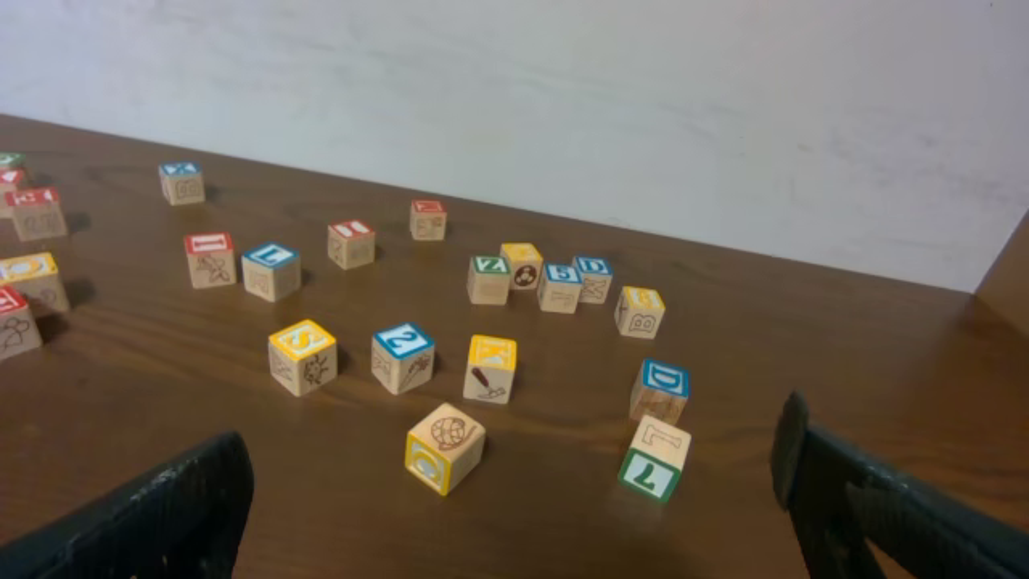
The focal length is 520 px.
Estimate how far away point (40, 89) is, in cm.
59.0
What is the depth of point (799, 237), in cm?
61.6
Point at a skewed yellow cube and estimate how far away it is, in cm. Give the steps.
Location: (301, 346)
Endpoints: (270, 372), (335, 343)
Apparent span = √((335 − 270)² + (372 − 343)²) = 71 px
Physical span ≈ 4.5 cm
Distance = focal length × physical span ÷ apparent span = 520 × 4.5 ÷ 71 = 33.0 cm
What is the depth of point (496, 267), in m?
0.431
